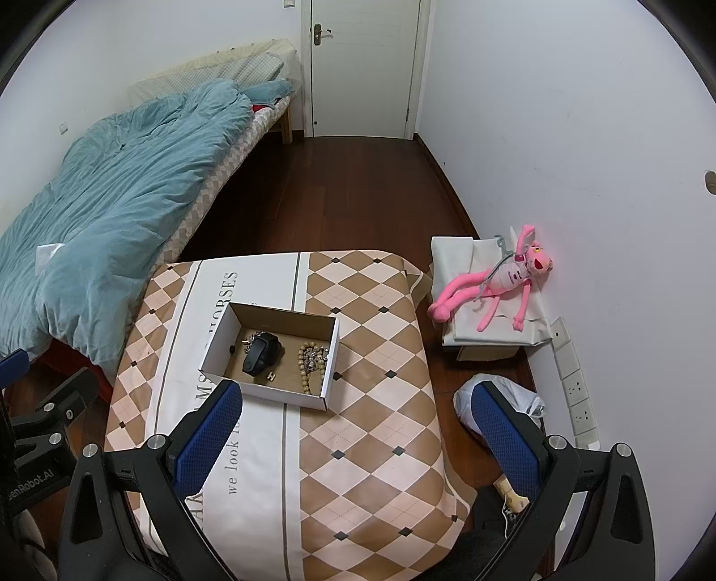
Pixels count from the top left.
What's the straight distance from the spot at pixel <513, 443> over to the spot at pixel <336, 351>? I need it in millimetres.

Somewhere around 335 millimetres.

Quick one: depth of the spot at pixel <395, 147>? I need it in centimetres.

Roughly 196.4 centimetres from the viewpoint.

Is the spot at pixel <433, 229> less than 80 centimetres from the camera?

no

